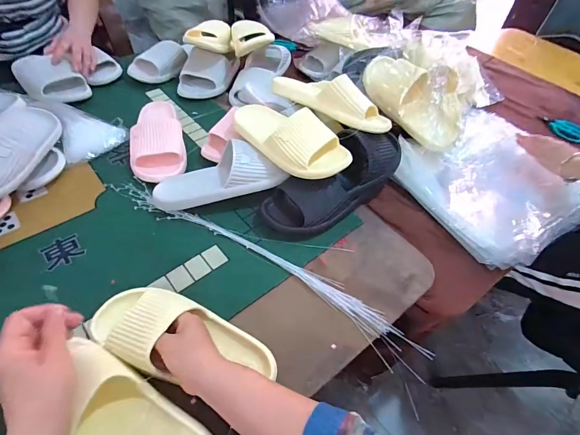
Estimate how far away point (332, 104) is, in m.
0.57
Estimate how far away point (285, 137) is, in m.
0.54
